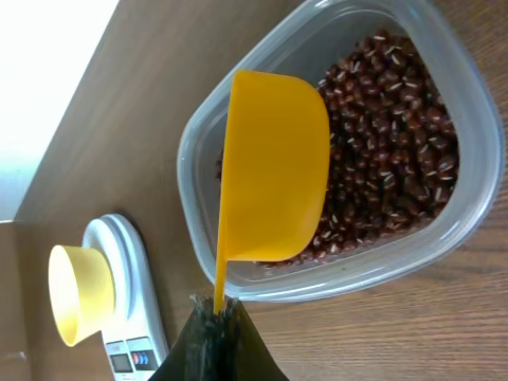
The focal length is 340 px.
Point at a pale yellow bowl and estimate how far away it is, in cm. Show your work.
Location: (80, 276)
Edges: (82, 248), (82, 340)
Size in pixels = 340 − 248 = 92 px
True size ≈ 10.2 cm
Distance from the camera = focal length × true size ÷ size in pixels = 340 × 10.2 ÷ 92 = 37.7 cm
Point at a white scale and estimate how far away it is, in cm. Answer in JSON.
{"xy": [134, 342], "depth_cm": 40.7}
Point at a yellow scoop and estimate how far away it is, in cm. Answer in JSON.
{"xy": [275, 155], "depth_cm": 10.2}
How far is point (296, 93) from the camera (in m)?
0.111
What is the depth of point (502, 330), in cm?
15.8
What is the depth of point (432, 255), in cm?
11.8
